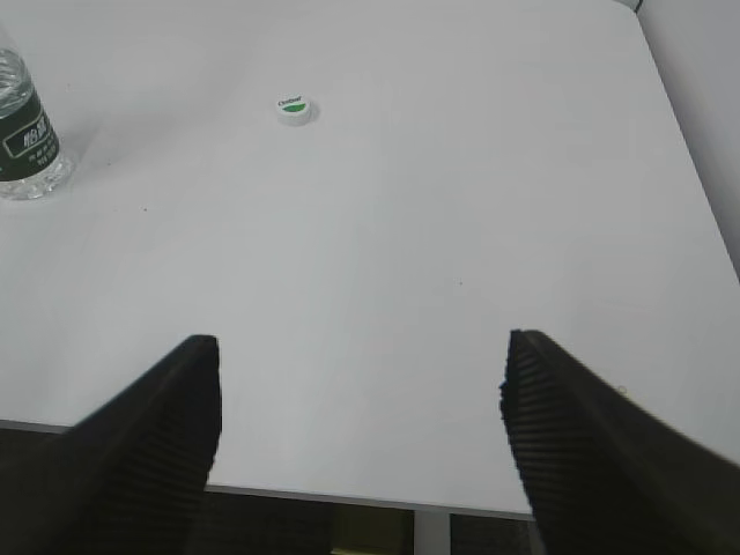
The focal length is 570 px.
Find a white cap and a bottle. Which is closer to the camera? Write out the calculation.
White cap: pixel (294, 109), depth ≈ 49.6 cm
Bottle: pixel (35, 167), depth ≈ 40.2 cm
Comparison: 40.2 < 49.6
Closer: bottle
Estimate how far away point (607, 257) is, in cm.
45.3
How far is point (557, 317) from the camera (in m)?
0.415
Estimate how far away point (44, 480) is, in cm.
7.0
